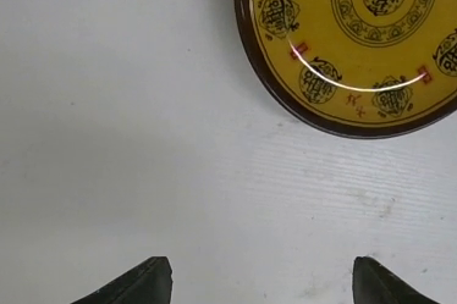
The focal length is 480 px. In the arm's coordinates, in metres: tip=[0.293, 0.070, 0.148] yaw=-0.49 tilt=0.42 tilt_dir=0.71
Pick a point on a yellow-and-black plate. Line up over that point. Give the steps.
Yellow-and-black plate: at (378, 18)
Going straight down, the gripper lands at: (227, 129)
Gap right in the image ≈ 0.079 m
Gap up in the image ≈ 0.057 m
Image right, in the arm's axes = (cos(yaw), sin(yaw)) = (cos(-0.49), sin(-0.49)) = (0.882, -0.471)
Image up, in the arm's axes = (-sin(yaw), cos(yaw)) = (0.471, 0.882)
Move = gap right * image right + gap up * image up = 0.079 * (0.882, -0.471) + 0.057 * (0.471, 0.882) = (0.097, 0.013) m
Target = tip + move = (0.293, 0.070) + (0.097, 0.013) = (0.390, 0.083) m
Distance to move = sqrt(0.097^2 + 0.013^2) = 0.098 m
Lined up to begin with (within 0.02 m)? 0.098 >= 0.02, so no
